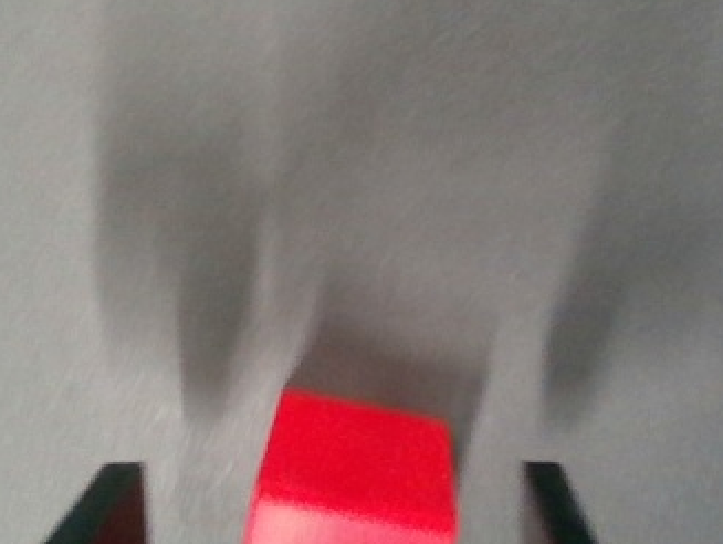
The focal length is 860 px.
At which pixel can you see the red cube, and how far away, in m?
[339, 534], 0.137 m

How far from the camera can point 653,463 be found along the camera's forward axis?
18.1cm

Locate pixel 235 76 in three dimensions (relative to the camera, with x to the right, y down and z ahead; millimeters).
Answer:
(-24, -37, 158)

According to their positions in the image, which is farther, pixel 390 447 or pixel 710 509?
pixel 710 509

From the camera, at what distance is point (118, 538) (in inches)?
5.70

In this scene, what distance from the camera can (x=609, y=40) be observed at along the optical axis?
15.5 centimetres

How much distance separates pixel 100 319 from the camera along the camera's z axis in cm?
17.3

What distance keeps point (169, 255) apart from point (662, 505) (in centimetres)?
11.5

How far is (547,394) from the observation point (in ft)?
0.580

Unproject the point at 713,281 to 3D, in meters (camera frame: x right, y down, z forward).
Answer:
(0.070, 0.002, 0.169)

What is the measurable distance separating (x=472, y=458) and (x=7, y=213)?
10.6 centimetres

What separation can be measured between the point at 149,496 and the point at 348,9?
0.358 ft

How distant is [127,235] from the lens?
0.168m

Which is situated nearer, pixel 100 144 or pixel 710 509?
pixel 100 144

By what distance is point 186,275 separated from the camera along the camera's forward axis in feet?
0.558

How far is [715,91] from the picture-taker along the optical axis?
0.158m

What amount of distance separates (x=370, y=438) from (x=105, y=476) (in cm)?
4.7
